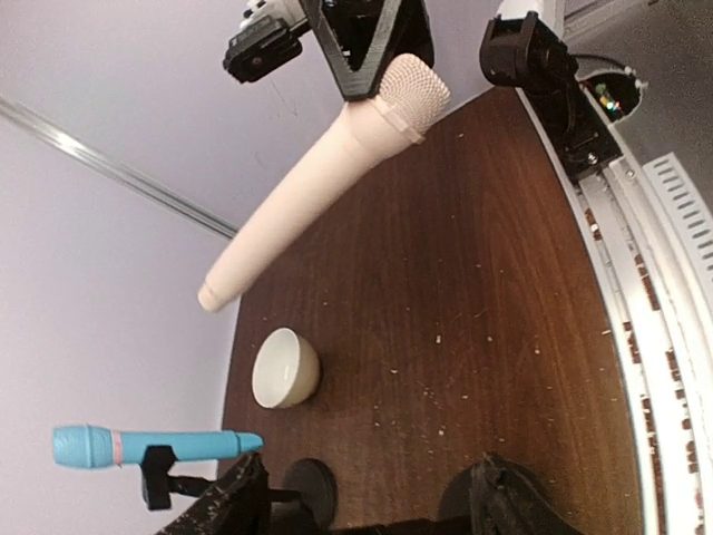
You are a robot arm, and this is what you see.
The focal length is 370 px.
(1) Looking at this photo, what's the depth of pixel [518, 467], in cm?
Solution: 28.6 centimeters
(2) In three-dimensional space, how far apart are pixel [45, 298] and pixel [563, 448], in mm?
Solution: 830 millimeters
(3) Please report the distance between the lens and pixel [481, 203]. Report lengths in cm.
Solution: 44.4 centimeters
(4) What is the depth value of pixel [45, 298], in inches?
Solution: 21.0 inches
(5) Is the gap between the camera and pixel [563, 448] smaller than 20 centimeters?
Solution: no
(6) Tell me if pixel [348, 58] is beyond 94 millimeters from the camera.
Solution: yes
